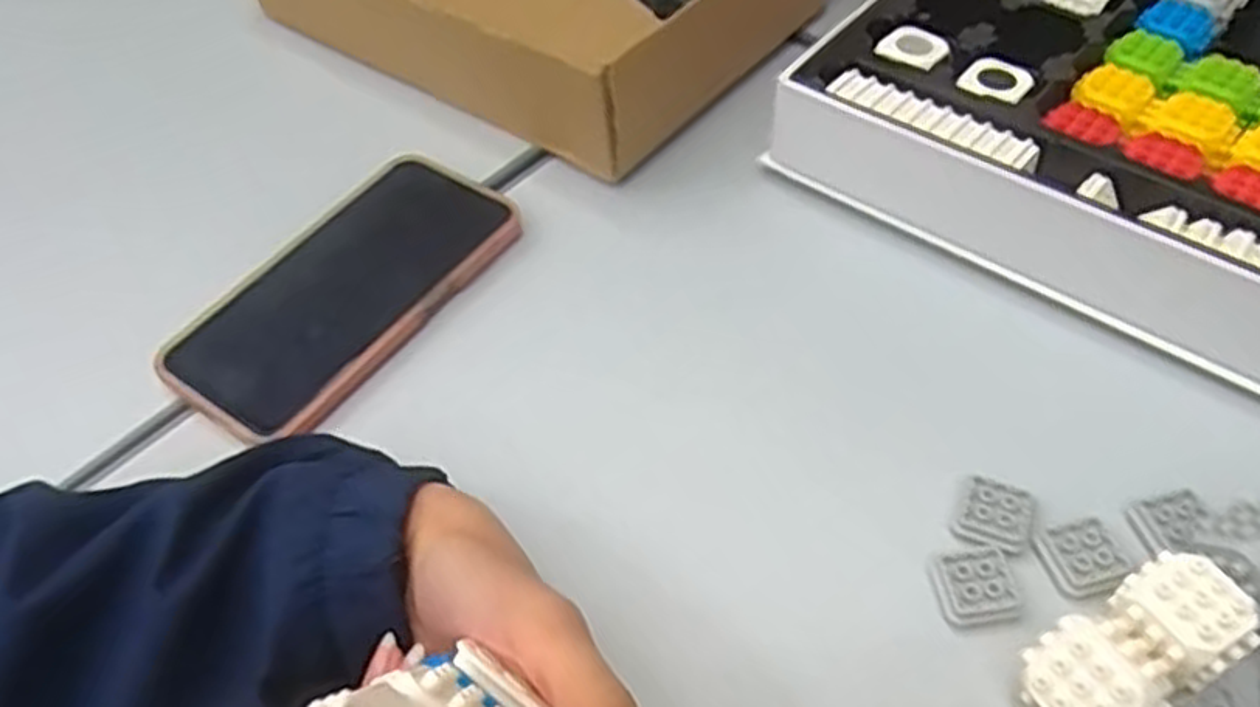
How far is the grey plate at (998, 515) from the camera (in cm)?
36.0
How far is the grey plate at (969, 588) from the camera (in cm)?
34.3
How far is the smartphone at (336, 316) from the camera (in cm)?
45.1
